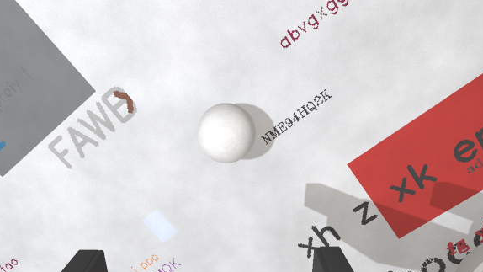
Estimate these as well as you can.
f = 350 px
the ball approach depth from the fingertips (millimeters) ... 126
left/right shift for the ball (millimeters) ... right by 3
hand lateral shift for pixel [376, 166] (millimeters) ... right by 122
